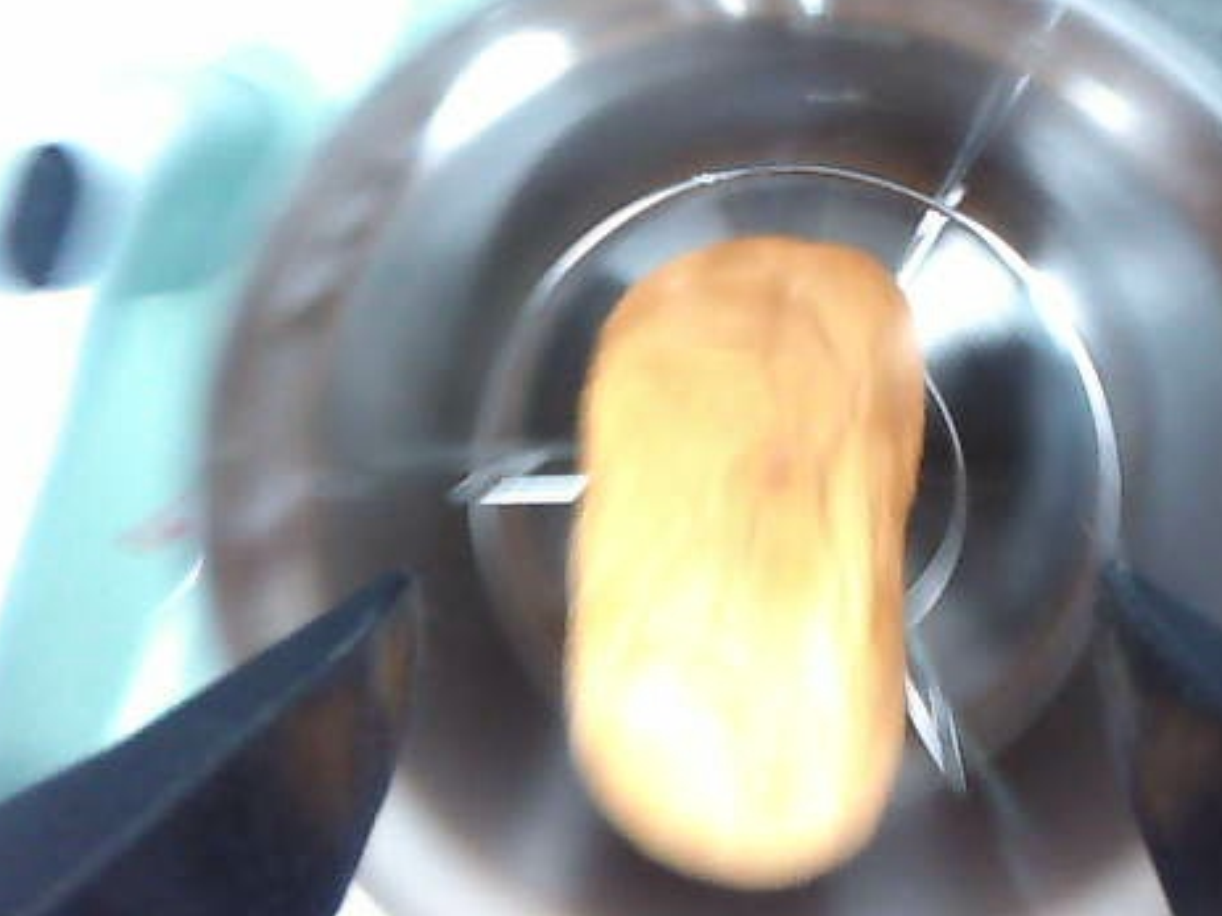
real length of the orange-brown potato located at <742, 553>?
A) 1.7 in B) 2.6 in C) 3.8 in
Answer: C) 3.8 in
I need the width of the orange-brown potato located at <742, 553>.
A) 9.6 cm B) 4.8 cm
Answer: B) 4.8 cm
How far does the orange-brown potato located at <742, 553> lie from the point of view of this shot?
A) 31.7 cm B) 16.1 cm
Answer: B) 16.1 cm
